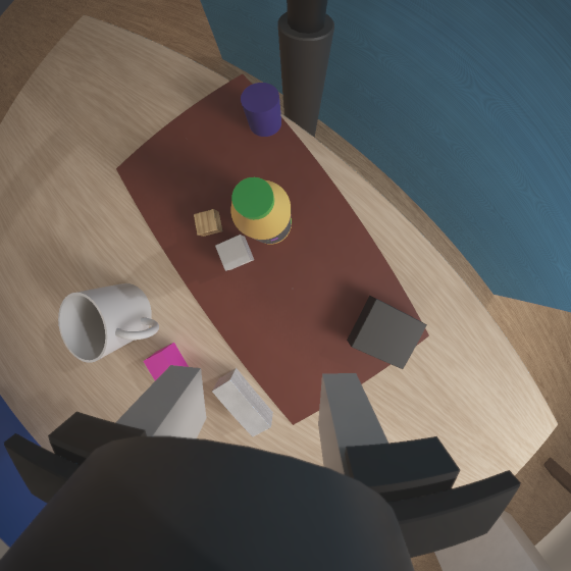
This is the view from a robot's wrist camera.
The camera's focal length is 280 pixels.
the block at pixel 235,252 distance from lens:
0.324 m
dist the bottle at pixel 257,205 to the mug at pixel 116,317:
0.223 m
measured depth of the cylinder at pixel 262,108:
0.270 m
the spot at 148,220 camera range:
0.355 m
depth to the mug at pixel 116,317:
0.284 m
